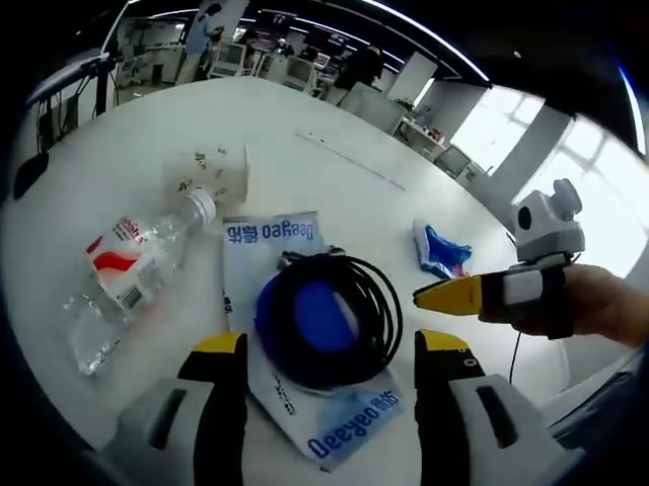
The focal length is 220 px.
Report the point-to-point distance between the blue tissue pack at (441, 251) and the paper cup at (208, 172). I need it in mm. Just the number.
340
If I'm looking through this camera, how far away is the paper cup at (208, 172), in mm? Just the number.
157
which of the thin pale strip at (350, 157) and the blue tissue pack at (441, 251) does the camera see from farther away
thin pale strip
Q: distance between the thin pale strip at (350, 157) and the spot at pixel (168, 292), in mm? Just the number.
437
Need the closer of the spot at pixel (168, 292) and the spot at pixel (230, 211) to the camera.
spot at pixel (168, 292)
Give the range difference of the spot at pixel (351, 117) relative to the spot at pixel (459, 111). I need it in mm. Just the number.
-2587
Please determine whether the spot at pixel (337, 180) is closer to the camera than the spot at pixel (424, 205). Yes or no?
Yes.
